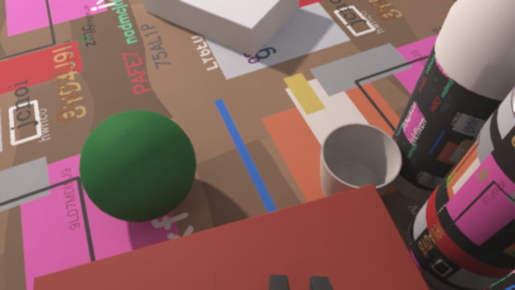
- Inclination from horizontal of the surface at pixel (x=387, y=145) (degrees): 86
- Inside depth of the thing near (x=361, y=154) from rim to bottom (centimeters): 4
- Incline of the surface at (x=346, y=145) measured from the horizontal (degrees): 83
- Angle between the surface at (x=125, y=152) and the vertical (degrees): 67
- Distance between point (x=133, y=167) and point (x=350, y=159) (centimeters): 15
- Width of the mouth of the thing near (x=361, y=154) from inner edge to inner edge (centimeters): 4
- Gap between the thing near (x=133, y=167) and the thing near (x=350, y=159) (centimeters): 8
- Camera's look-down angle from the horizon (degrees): 55
